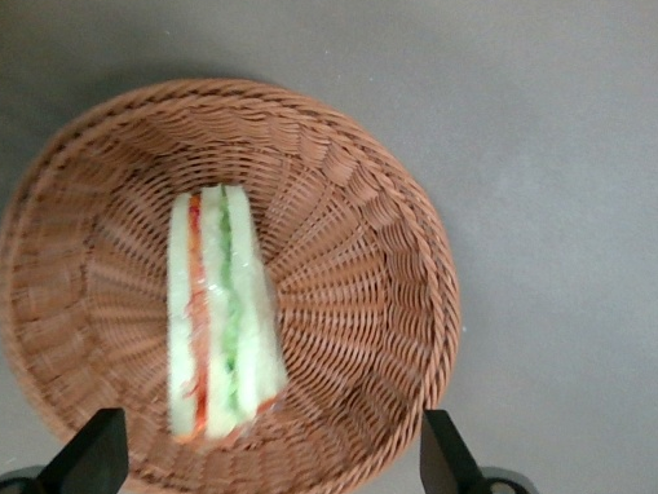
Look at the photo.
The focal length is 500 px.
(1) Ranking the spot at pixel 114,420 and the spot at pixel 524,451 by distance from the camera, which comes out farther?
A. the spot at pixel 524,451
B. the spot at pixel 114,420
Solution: A. the spot at pixel 524,451
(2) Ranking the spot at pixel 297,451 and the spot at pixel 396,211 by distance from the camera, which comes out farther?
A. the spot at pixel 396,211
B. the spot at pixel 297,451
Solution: B. the spot at pixel 297,451
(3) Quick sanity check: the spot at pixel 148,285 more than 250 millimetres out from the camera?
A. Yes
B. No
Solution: A. Yes
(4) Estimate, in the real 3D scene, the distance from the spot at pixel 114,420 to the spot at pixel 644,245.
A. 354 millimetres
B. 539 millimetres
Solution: A. 354 millimetres
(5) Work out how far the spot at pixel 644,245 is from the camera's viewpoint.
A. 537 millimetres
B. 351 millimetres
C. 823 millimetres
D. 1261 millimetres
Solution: B. 351 millimetres
